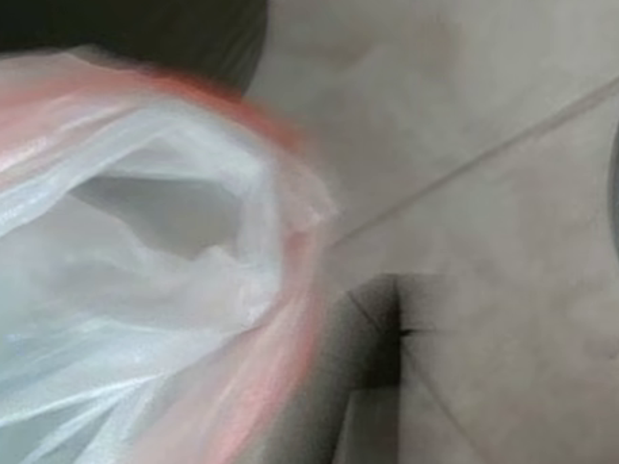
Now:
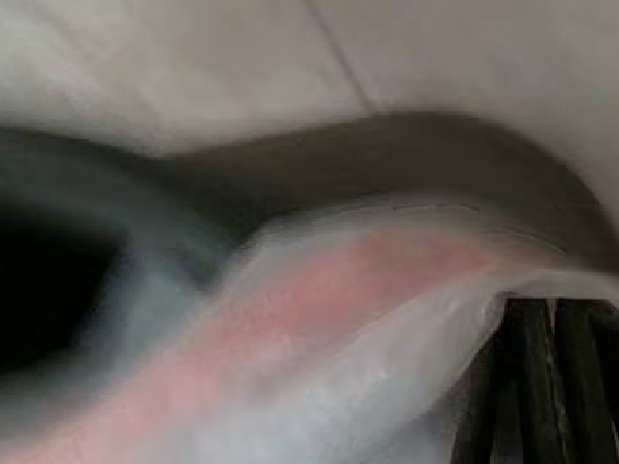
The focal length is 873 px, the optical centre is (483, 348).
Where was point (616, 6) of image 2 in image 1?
out of view
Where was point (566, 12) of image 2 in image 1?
out of view
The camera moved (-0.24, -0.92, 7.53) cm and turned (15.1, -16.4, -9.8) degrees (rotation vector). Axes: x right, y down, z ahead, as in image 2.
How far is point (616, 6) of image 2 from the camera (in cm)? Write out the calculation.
Same point in image 1: out of view, so can't triangulate
Depth ≈ 34.0 cm
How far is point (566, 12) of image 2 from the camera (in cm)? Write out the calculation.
Same point in image 1: out of view, so can't triangulate
Depth ≈ 35.0 cm
